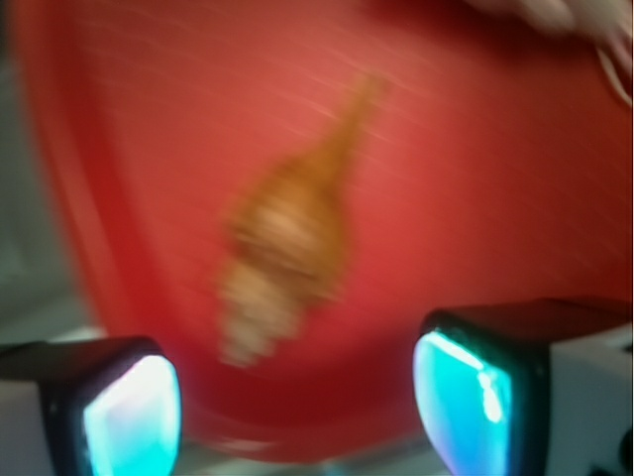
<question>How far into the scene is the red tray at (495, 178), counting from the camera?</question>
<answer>approx. 0.102 metres</answer>
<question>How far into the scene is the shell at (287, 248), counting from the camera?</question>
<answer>approx. 0.075 metres</answer>
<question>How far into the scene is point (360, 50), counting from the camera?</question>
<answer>approx. 0.101 metres</answer>
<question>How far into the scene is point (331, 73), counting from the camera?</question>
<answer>approx. 0.102 metres</answer>
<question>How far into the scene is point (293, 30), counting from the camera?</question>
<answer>approx. 0.102 metres</answer>
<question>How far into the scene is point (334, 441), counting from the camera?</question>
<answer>approx. 0.091 metres</answer>
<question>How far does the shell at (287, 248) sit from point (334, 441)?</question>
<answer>approx. 0.059 metres</answer>
